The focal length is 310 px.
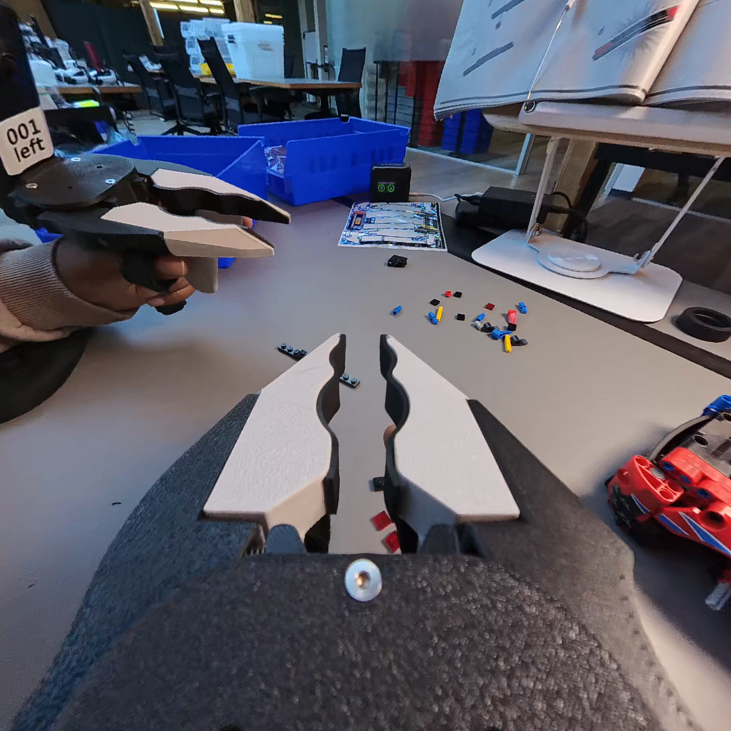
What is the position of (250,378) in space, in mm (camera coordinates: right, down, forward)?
(-99, 11, 262)

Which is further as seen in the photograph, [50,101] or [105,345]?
[50,101]

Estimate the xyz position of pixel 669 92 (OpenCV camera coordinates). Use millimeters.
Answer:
(244, -221, 248)

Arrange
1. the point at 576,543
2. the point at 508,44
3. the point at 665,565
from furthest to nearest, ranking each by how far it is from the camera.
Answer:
the point at 508,44 > the point at 665,565 > the point at 576,543

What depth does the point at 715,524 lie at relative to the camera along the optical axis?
142mm

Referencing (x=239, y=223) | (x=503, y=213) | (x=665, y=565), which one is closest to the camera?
(x=665, y=565)

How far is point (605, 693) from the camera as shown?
0.04 metres

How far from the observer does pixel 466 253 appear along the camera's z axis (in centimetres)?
44.1

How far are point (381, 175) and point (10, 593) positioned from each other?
2.144 feet

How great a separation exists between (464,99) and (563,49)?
0.10m

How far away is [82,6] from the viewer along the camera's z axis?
4618 mm

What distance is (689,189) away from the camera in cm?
277.0

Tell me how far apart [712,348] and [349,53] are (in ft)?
14.53

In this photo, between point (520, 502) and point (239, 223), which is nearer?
point (520, 502)

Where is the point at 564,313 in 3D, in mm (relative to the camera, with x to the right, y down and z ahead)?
(216, -57, 335)

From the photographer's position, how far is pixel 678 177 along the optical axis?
272.5 centimetres

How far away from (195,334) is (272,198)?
427mm

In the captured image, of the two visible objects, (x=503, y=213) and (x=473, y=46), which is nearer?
(x=473, y=46)

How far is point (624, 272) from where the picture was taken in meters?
0.39

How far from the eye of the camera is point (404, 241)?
467mm

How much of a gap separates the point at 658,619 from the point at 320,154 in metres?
0.67

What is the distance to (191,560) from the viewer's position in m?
0.06

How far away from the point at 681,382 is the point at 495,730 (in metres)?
0.34
